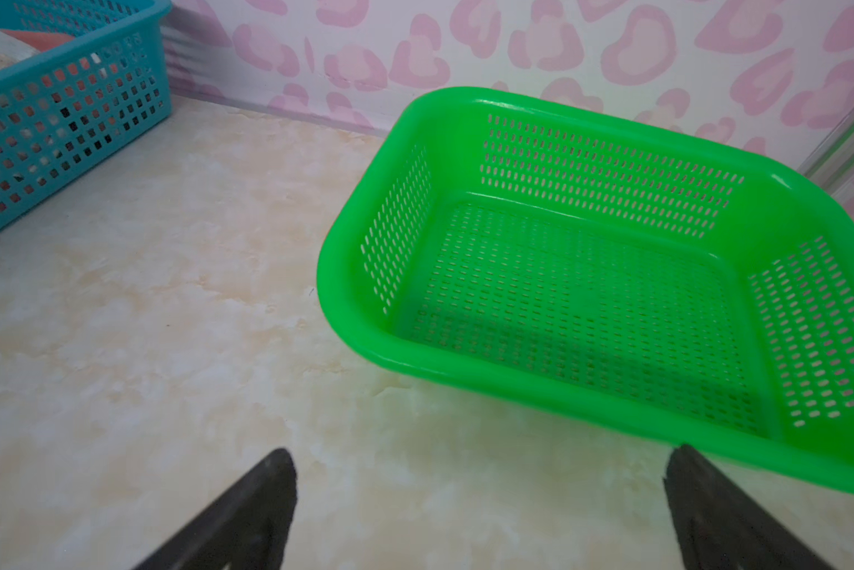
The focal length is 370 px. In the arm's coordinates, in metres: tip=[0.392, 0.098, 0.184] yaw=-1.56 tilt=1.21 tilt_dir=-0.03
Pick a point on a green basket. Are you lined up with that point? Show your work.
Green basket: pixel (597, 267)
Where the gripper would land if it went straight down: (440, 552)
Gap right in the image ≈ 0.137 m
Gap up in the image ≈ 0.207 m
Image right, in the arm's axes = (cos(yaw), sin(yaw)) = (cos(-1.56), sin(-1.56)) = (0.011, -1.000)
Image up, in the arm's axes = (-sin(yaw), cos(yaw)) = (1.000, 0.011)
Move = gap right · image right + gap up · image up = 0.137 · (0.011, -1.000) + 0.207 · (1.000, 0.011) = (0.209, -0.135) m
New position = tip + move = (0.392, 0.098) + (0.209, -0.135) = (0.601, -0.037) m
Length of the move = √(0.209² + (-0.135)²) = 0.249 m
Lined up (within 0.02 m)? 0.249 ≥ 0.02, so no
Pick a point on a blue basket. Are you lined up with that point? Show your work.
Blue basket: pixel (54, 112)
Where the gripper would land if it went straight down: (440, 552)
Gap right in the image ≈ -0.336 m
Gap up in the image ≈ 0.261 m
Image right, in the arm's axes = (cos(yaw), sin(yaw)) = (cos(-1.56), sin(-1.56)) = (0.011, -1.000)
Image up, in the arm's axes = (-sin(yaw), cos(yaw)) = (1.000, 0.011)
Move = gap right · image right + gap up · image up = -0.336 · (0.011, -1.000) + 0.261 · (1.000, 0.011) = (0.257, 0.339) m
New position = tip + move = (0.392, 0.098) + (0.257, 0.339) = (0.649, 0.437) m
Length of the move = √(0.257² + 0.339²) = 0.425 m
Lined up (within 0.02 m)? 0.425 ≥ 0.02, so no
